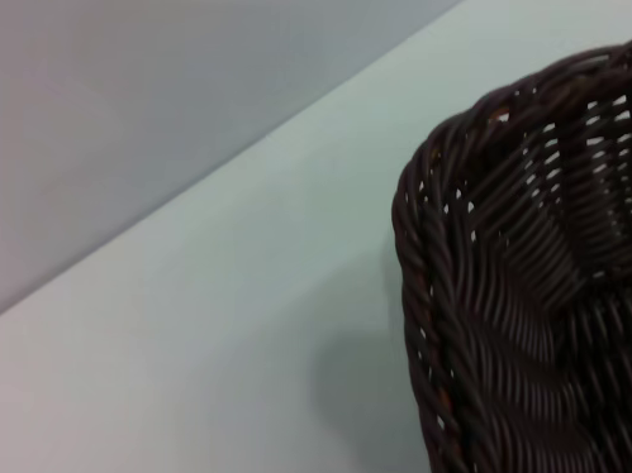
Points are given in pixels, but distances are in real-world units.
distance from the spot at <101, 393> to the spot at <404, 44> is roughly 21.5 cm
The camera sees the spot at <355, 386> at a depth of 30.1 cm.
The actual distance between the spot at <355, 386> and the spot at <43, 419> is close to 13.6 cm.
